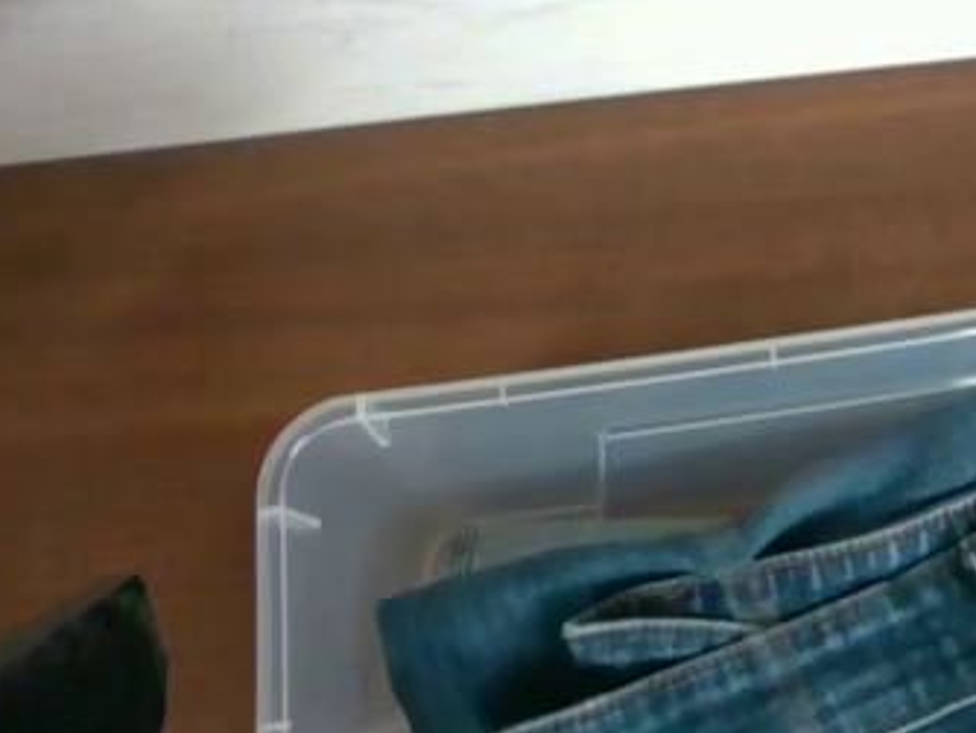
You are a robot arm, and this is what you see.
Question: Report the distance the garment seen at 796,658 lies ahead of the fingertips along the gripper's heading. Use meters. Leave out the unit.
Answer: 0.125

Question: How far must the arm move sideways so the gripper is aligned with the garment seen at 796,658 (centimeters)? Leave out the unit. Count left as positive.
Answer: -4.9

